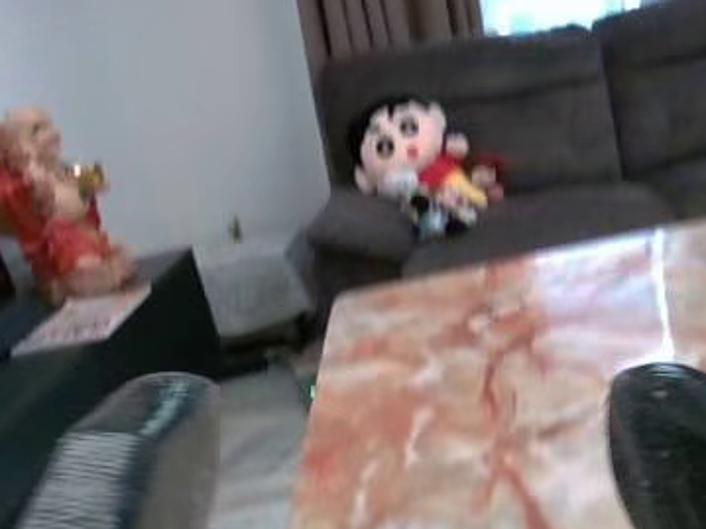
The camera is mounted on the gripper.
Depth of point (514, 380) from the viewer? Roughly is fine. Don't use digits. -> fifty-nine centimetres
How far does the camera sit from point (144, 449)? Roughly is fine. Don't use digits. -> seven centimetres
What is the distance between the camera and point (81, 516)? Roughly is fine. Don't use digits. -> six centimetres
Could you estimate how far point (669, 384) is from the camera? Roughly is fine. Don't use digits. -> nine centimetres
